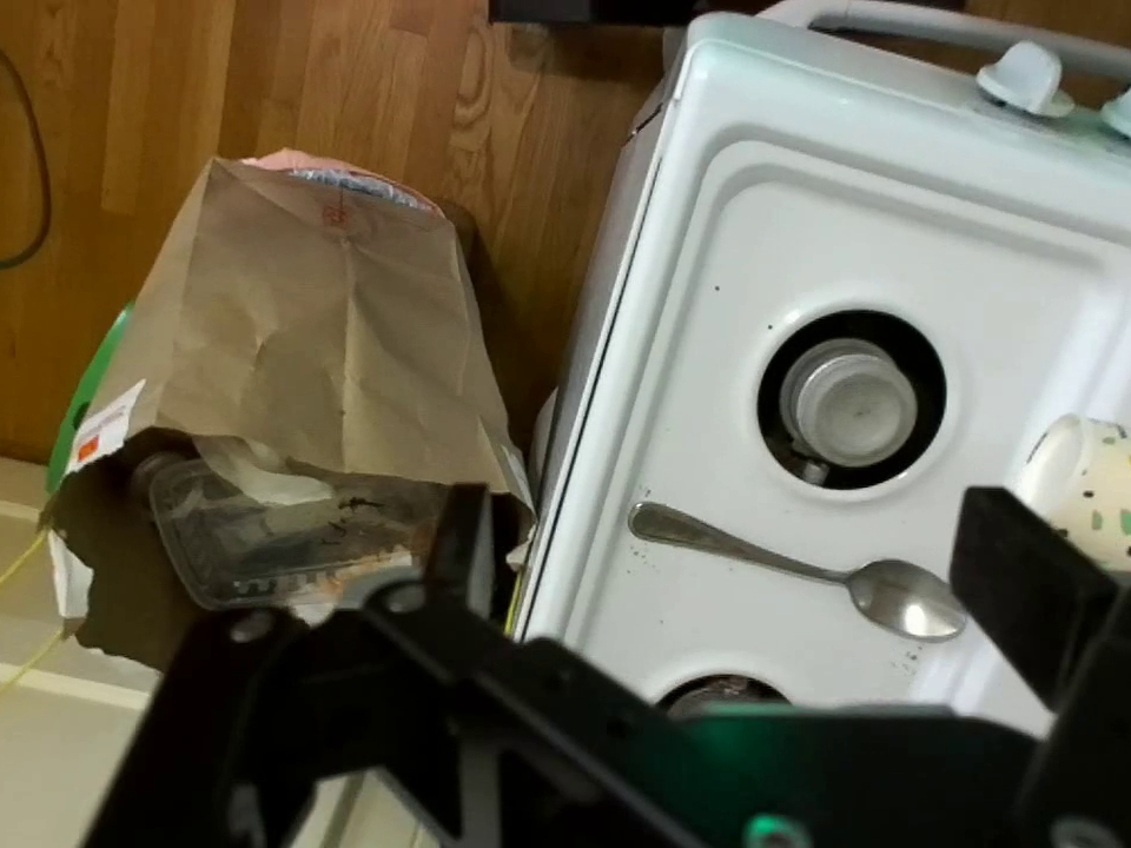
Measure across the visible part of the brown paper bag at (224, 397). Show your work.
Physical size ≈ 34.6 cm
Opposite edges: (67, 466), (470, 291)
Size in the image = √((470 − 67)² + (466 − 291)²) = 439 px
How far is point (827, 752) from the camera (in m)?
0.090
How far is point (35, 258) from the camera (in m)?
1.486
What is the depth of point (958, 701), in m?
0.506
